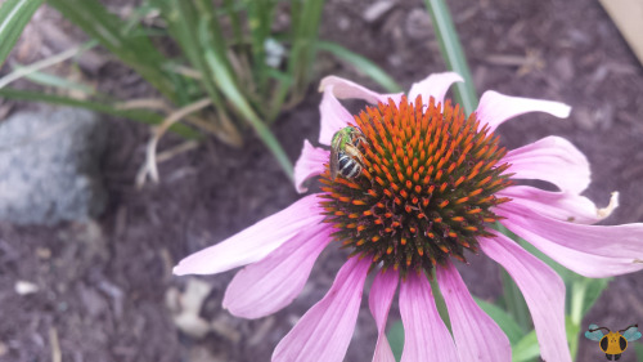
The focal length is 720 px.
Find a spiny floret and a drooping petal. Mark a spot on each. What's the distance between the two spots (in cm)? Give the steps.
Spiny floret: at (418, 186), depth: about 14.1 cm
Drooping petal: at (253, 240), depth: about 14.5 cm
Difference in the image plane: about 3.4 cm
Depth difference = 14.5 - 14.1 = 0.4 cm
Distance = sqrt(difference in the image plane^2 + depth difference^2) = sqrt(3.4^2 + 0.4^2) = 3.4 cm
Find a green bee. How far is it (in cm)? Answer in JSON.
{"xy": [347, 152], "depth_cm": 14.2}
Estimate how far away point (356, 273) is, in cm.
14.5
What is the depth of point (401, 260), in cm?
14.0
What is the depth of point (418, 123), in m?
0.15
